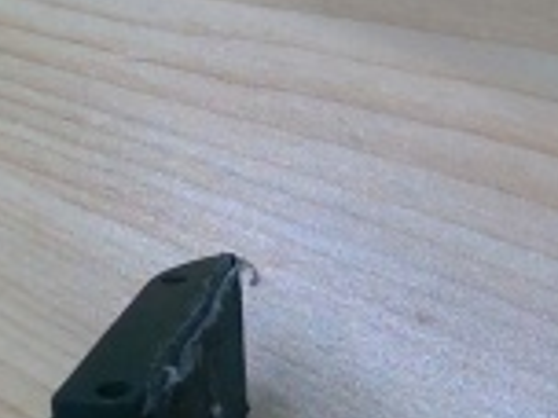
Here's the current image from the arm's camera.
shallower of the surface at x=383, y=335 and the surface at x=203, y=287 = surface at x=203, y=287
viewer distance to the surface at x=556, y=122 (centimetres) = 12.9
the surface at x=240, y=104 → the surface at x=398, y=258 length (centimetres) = 4.0
